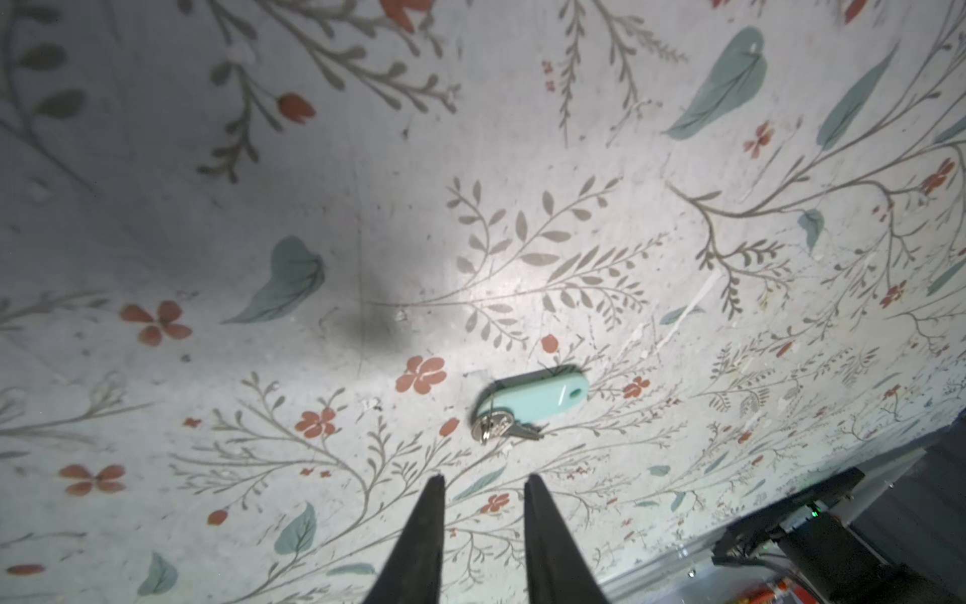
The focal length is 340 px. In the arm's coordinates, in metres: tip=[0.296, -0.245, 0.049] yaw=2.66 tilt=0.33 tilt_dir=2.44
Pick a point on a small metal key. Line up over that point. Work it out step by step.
Small metal key: at (494, 424)
Where the gripper would land: (447, 399)
Offset right in the image ≈ 0.019 m
Offset up in the image ≈ -0.019 m
Image right, in the arm's axes = (cos(yaw), sin(yaw)) = (cos(2.66), sin(2.66)) = (-0.886, 0.463)
Image up, in the arm's axes = (-sin(yaw), cos(yaw)) = (-0.463, -0.886)
Move = offset right · image right + offset up · image up = 0.019 · (-0.886, 0.463) + (-0.019) · (-0.463, -0.886) = (-0.008, 0.026) m
New position = tip + move = (0.296, -0.245) + (-0.008, 0.026) = (0.288, -0.219) m
Distance to move = √((-0.008)² + 0.026²) = 0.027 m
Lined up before moving (within 0.02 m)? 0.027 ≥ 0.02, so no
